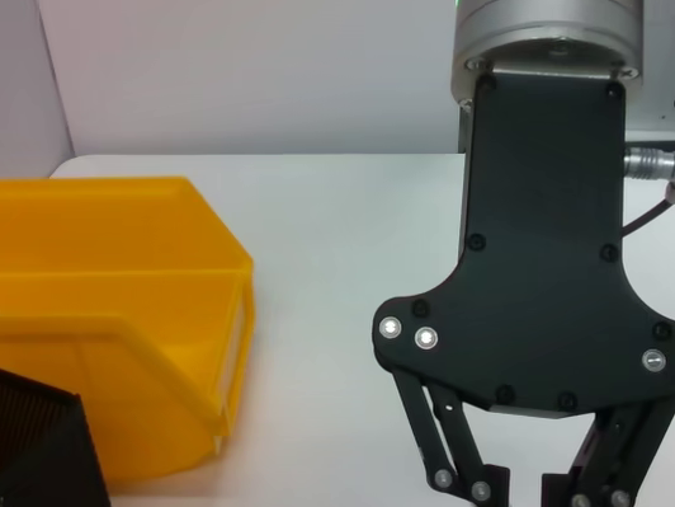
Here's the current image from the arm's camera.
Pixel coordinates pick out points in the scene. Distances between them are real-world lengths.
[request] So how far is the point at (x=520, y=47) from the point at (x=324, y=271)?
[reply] I'd say 15.7 inches.
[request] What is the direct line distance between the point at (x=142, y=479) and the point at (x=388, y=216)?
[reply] approx 12.7 inches
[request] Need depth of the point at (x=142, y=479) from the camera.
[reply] The point at (x=142, y=479) sits about 16.4 inches away.
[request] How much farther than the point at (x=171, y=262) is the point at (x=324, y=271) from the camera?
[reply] I'd say 4.3 inches.
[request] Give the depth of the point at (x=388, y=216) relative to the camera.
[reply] Looks like 26.0 inches.
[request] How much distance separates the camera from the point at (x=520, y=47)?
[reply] Around 7.9 inches.
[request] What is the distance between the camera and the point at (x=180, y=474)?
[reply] Depth: 16.5 inches.
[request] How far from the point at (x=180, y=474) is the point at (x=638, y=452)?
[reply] approx 11.2 inches
